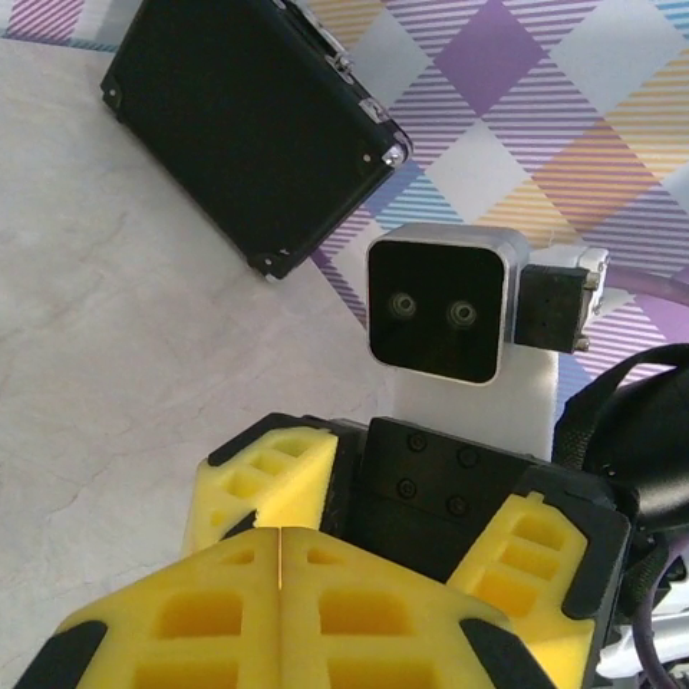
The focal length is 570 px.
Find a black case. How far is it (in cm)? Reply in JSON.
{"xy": [237, 92], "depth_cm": 55.0}
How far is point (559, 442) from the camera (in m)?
0.22
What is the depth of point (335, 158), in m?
0.54
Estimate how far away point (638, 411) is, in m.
0.21
